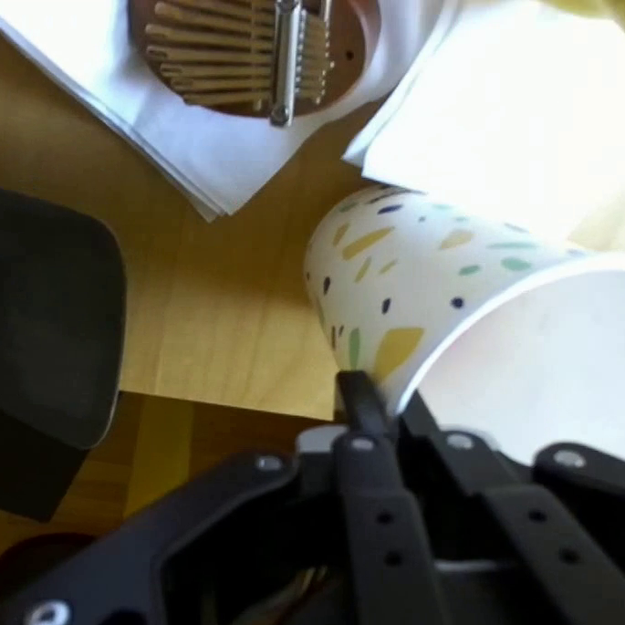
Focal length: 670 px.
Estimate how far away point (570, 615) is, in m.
0.077
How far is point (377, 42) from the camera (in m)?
0.193
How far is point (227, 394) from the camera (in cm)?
29.7
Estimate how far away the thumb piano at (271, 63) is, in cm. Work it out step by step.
True size ~ 6.3 cm
Endpoints: (146, 63), (363, 63)
Size in pixels = 363 - 146 = 217 px
Depth = focal length * true size / size in pixels = 670 * 6.3 / 217 = 19.5 cm
